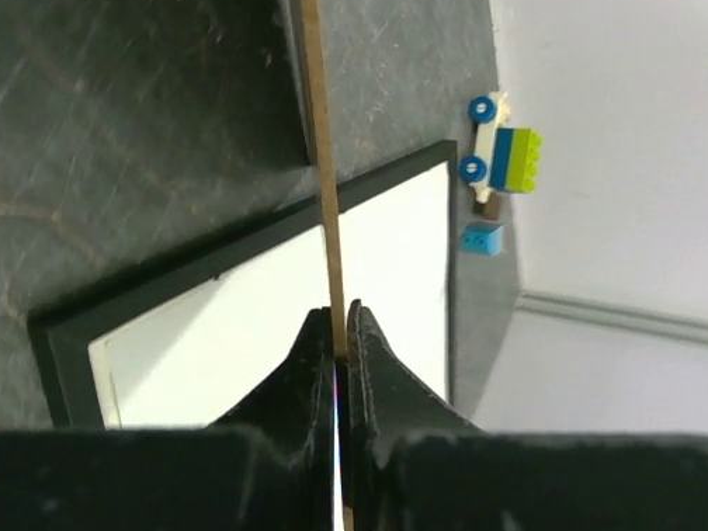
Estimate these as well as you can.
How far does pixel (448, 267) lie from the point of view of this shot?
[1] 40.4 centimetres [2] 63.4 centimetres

2

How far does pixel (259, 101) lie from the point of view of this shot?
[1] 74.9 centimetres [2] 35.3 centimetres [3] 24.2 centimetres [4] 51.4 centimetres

2

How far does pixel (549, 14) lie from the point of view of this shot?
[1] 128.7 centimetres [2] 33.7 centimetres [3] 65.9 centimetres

3

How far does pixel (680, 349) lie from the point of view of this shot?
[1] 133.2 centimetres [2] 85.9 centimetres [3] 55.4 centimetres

2

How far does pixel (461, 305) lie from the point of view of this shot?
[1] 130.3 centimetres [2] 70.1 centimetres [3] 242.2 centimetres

2

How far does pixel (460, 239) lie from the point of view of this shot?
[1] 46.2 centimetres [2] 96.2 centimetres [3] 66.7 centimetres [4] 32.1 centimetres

3

